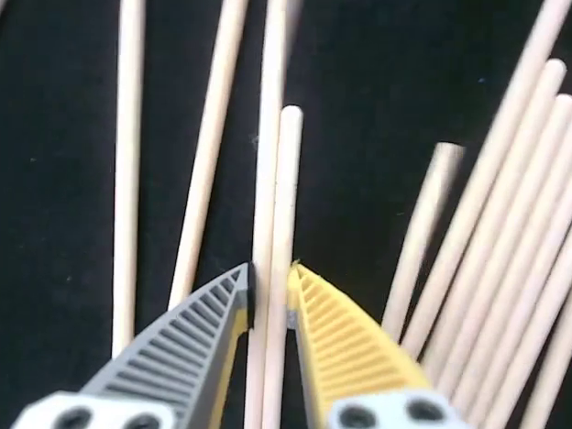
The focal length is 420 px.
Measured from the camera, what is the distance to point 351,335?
0.327 ft

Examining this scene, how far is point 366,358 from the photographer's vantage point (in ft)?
0.305

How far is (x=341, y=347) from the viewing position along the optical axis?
9.7 cm

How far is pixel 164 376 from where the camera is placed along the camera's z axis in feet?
0.284

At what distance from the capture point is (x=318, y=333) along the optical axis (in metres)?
0.102

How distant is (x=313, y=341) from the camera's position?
0.326 feet

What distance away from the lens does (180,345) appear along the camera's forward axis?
0.310ft

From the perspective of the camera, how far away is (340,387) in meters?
0.087

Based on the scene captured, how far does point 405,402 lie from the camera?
0.077 meters
